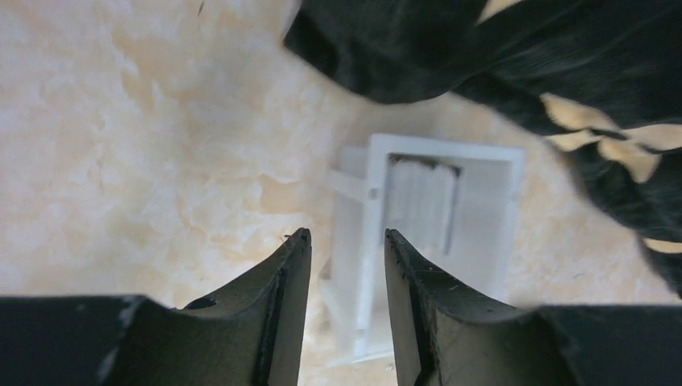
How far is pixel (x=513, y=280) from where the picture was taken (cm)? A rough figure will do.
37 cm

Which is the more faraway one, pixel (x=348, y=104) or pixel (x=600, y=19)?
pixel (x=348, y=104)

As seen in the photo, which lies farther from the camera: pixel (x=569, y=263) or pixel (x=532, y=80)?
pixel (x=569, y=263)

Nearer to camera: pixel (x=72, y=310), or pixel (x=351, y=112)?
pixel (x=72, y=310)

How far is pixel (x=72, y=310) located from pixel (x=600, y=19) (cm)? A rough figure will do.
25 cm

